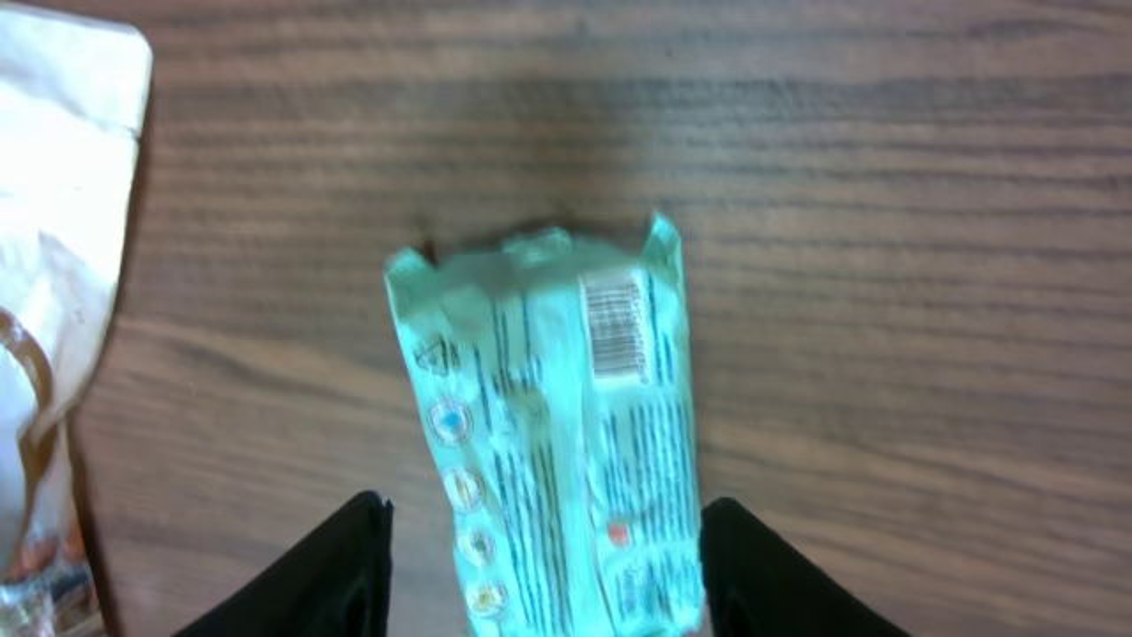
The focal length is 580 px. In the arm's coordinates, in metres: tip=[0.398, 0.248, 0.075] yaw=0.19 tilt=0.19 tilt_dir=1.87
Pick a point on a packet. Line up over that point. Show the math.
Packet: at (549, 390)
Going straight down, the gripper lands at: (565, 405)
Offset right in the image ~ -0.004 m
Offset up in the image ~ 0.004 m
Image right, in the arm's axes = (cos(yaw), sin(yaw)) = (cos(0.19), sin(0.19)) = (0.982, 0.189)
Image up, in the arm's axes = (-sin(yaw), cos(yaw)) = (-0.189, 0.982)
Move = offset right * image right + offset up * image up = -0.004 * (0.982, 0.189) + 0.004 * (-0.189, 0.982) = (-0.005, 0.003) m
Target = tip + move = (0.398, 0.248) + (-0.005, 0.003) = (0.393, 0.251) m
Length of the move = sqrt((-0.005)**2 + 0.003**2) = 0.006 m
Lined up before moving (within 0.02 m)? 0.006 < 0.02, so yes
